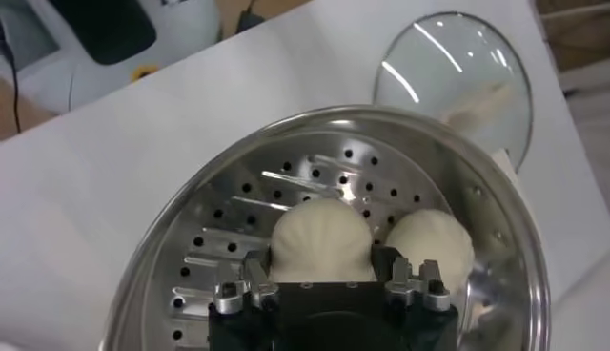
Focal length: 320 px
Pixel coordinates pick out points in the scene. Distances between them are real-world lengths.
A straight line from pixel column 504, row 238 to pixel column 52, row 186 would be 43.2 centimeters long.
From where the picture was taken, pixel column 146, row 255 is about 15.9 centimeters away.
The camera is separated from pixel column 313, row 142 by 25.2 centimeters.
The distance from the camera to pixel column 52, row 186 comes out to 32.9 centimeters.
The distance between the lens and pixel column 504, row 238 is 24.7 centimeters.
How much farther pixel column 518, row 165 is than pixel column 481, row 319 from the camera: 22.7 centimeters.
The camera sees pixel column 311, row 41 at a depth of 41.9 centimeters.
